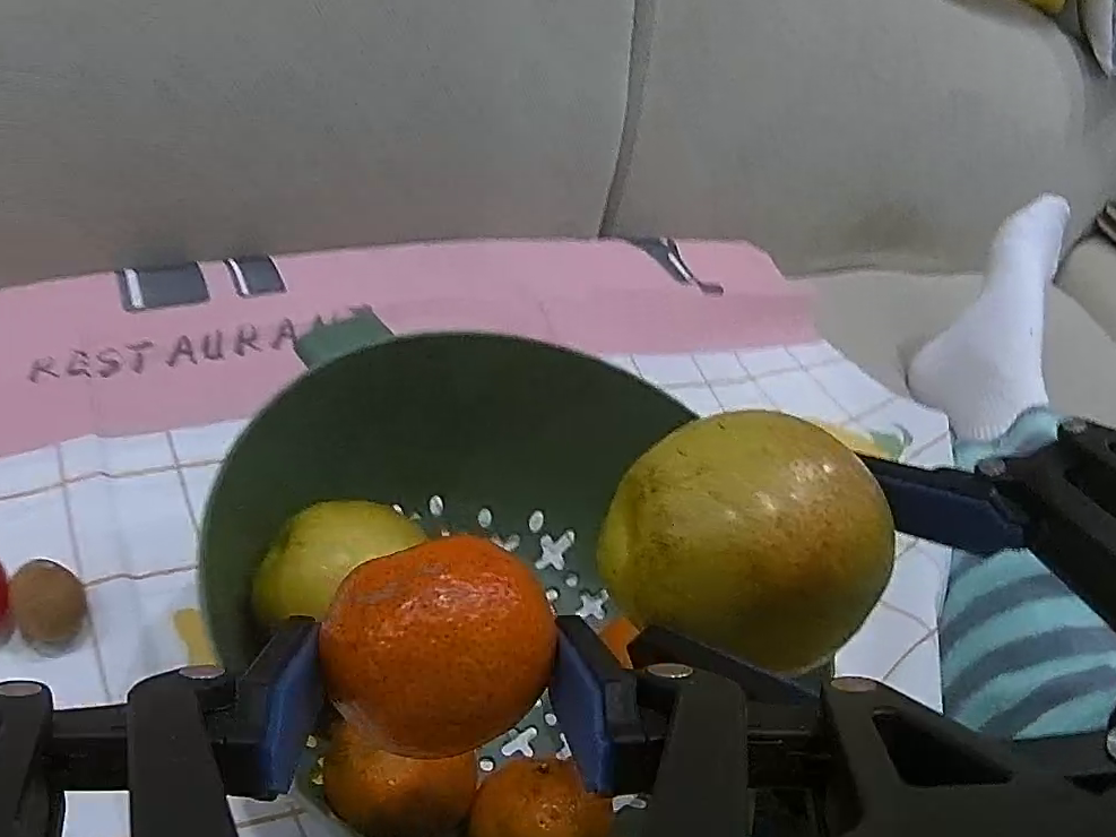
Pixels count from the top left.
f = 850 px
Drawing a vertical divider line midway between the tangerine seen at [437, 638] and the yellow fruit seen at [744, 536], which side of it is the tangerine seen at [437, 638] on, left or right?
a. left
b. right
a. left
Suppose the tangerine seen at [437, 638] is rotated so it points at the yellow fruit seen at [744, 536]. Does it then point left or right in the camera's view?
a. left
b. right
b. right
